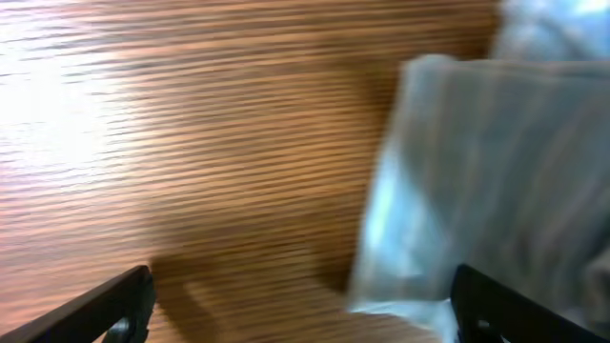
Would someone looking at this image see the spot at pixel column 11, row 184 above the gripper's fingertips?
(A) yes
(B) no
(A)
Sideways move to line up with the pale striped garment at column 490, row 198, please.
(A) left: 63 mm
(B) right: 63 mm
(B)
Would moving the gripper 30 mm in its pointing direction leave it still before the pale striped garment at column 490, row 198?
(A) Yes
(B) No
(B)
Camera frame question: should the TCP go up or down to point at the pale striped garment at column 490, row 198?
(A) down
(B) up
(B)
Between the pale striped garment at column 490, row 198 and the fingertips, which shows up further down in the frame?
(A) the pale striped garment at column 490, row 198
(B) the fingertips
(B)
